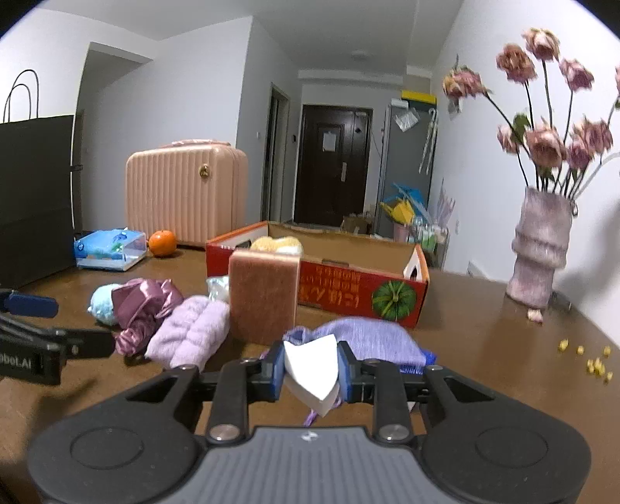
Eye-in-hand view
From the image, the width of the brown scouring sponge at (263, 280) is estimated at 7 cm.
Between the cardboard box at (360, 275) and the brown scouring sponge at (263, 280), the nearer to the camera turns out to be the brown scouring sponge.
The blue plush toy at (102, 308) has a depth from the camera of 29 cm.
